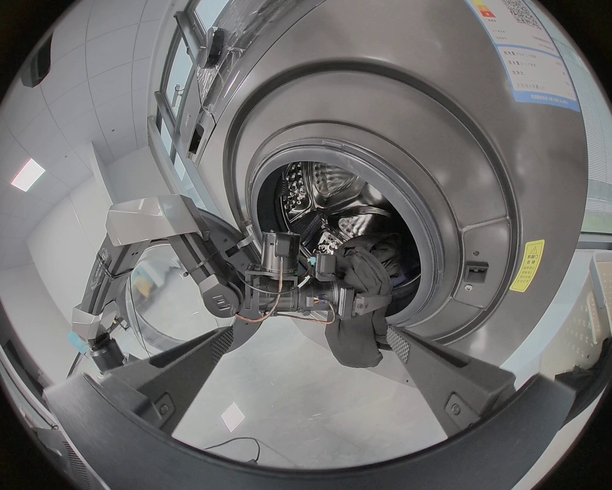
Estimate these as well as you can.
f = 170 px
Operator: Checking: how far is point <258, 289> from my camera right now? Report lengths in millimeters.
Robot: around 194 millimeters
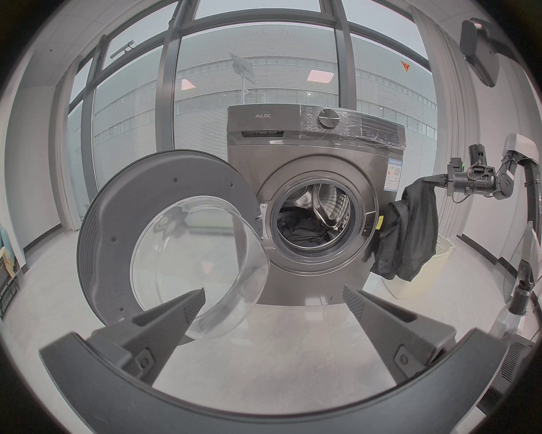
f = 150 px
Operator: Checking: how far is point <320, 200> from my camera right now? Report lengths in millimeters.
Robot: around 744 millimeters
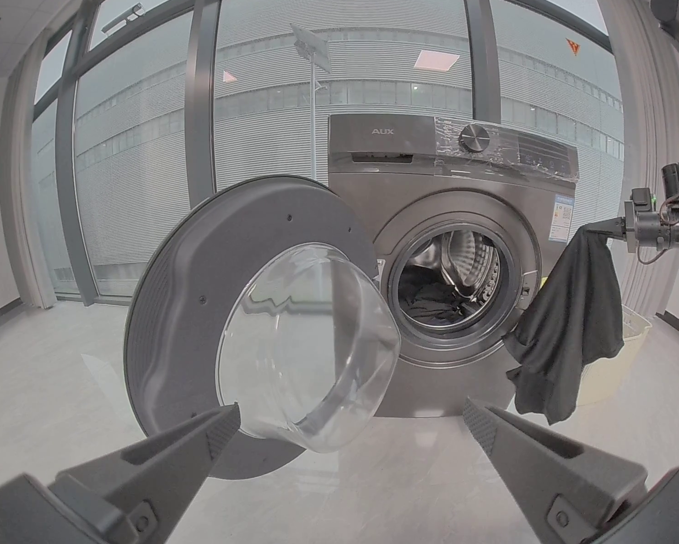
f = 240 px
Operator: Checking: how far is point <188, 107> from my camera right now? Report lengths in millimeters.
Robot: around 973 millimeters
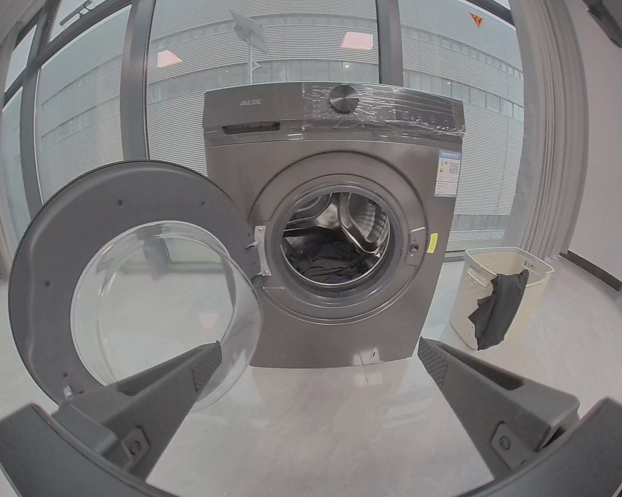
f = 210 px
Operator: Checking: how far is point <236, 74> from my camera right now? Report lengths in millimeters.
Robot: around 885 millimeters
